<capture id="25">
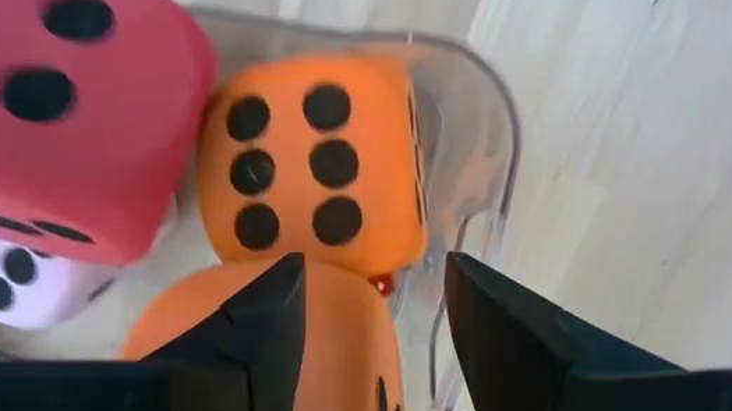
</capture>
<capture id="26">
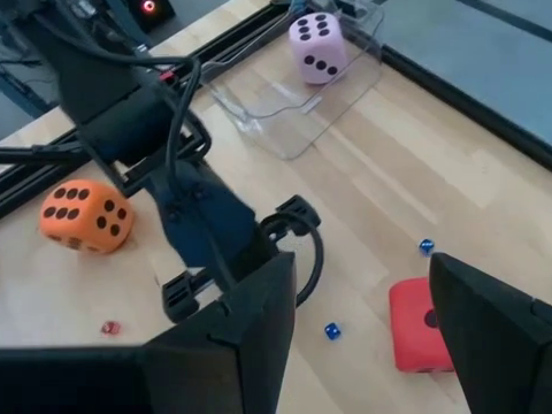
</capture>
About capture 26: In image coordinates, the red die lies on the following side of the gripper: right.
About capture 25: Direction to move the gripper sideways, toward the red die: left.
